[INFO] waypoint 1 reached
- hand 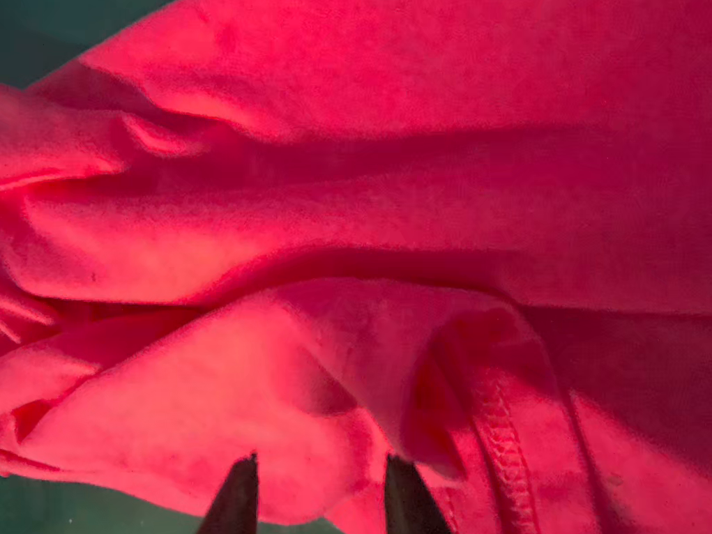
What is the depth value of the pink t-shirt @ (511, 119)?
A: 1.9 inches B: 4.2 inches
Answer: B
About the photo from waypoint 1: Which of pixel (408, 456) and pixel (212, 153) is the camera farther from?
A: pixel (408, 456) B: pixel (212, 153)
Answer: B
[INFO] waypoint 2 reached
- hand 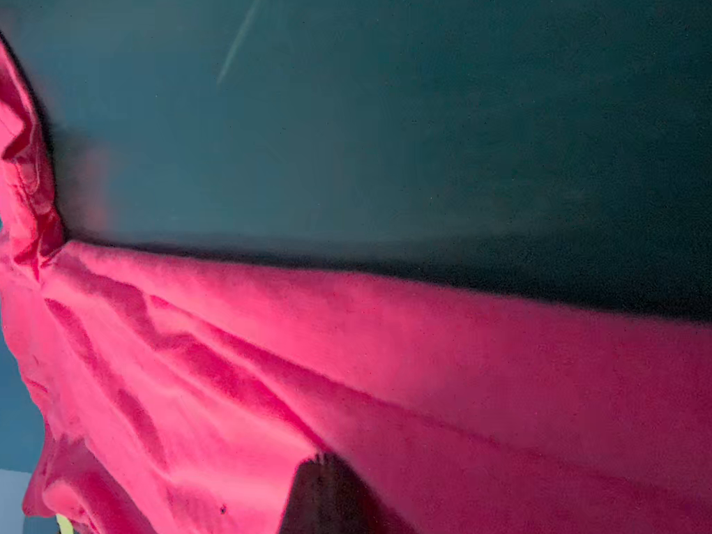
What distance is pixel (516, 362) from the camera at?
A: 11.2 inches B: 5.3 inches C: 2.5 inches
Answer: C
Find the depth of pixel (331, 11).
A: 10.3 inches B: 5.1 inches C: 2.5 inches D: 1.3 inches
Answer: C
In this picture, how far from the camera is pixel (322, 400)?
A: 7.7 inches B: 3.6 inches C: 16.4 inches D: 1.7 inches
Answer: B
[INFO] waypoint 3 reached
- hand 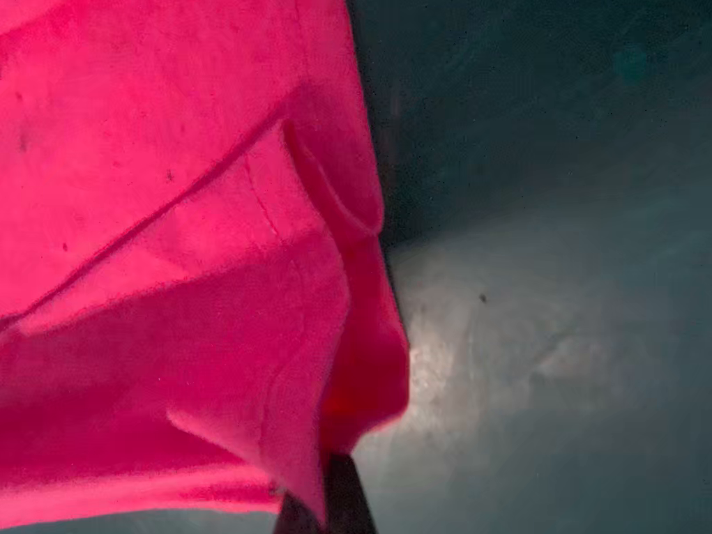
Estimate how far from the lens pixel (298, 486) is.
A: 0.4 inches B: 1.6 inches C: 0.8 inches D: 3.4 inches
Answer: D
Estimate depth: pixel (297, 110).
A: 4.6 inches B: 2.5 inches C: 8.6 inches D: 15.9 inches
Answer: A
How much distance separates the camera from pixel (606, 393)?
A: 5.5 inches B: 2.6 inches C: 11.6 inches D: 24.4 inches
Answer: A
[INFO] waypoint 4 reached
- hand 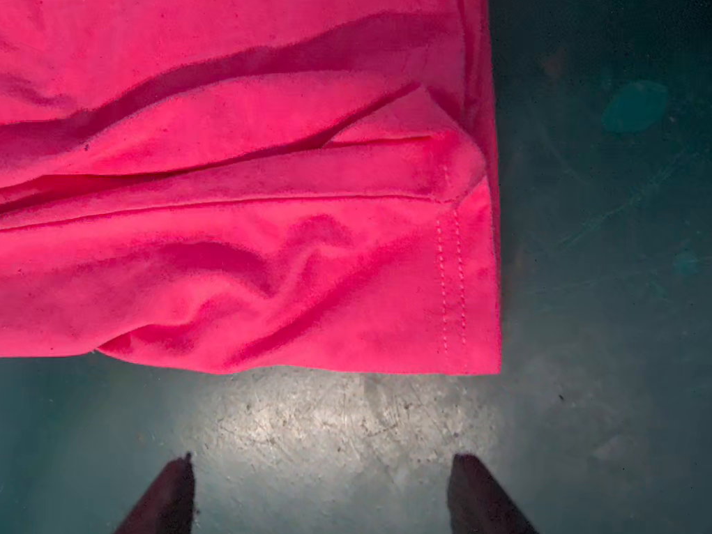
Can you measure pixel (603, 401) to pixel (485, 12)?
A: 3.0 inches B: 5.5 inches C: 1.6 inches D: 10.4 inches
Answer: B
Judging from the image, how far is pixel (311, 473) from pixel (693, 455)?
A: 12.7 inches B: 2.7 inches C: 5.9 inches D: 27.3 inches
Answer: C
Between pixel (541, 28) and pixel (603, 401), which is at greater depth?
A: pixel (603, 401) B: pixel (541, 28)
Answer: A
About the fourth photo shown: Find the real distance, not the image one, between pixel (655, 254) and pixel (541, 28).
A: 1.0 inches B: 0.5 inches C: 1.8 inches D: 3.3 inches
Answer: D
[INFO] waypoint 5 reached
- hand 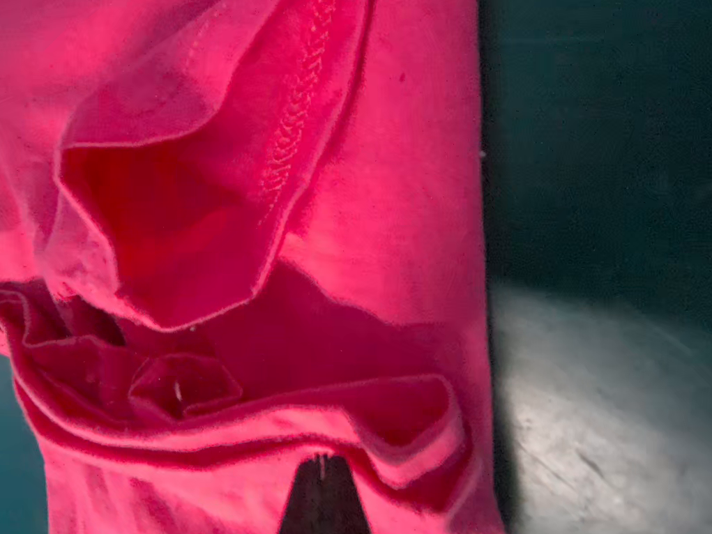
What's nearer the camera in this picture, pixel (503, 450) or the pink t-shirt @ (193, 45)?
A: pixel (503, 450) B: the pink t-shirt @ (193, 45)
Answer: B
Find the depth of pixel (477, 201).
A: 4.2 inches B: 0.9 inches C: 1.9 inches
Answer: A
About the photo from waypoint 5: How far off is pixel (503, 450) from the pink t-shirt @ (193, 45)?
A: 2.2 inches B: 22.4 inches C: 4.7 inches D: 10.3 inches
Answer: C
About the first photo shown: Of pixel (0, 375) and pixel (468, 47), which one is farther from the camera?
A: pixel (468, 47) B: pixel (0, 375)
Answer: B
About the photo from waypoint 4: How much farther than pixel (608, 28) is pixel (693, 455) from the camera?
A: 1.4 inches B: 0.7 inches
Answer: A
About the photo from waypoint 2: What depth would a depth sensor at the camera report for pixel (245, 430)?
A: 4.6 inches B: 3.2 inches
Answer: A
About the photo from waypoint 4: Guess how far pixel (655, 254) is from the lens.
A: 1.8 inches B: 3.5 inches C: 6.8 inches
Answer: C
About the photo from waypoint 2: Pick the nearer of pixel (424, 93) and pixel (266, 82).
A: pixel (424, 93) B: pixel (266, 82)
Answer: A
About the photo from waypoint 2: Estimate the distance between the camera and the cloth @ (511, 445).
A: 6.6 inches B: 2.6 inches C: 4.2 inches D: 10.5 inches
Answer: B
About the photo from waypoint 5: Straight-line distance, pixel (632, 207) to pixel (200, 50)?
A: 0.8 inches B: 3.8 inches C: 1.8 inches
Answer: B
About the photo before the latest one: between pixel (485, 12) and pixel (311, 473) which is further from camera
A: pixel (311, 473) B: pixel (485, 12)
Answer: A
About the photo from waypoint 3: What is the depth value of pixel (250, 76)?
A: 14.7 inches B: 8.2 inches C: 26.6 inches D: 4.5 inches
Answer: D
